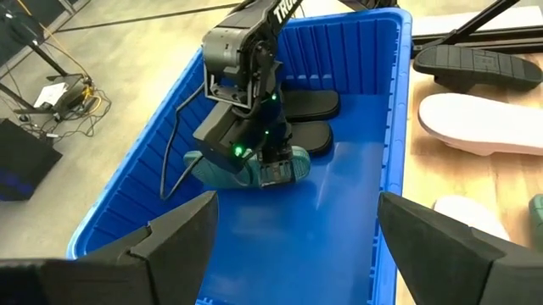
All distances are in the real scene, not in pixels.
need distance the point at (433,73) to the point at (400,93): 263 mm
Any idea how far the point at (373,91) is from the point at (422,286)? 617 mm
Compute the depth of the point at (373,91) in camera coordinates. 637 mm
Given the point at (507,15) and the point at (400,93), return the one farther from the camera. the point at (507,15)
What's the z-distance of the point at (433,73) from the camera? 575 mm
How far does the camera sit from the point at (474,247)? 63 mm
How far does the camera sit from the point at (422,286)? 80 mm
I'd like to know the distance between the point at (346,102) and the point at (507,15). 457 mm
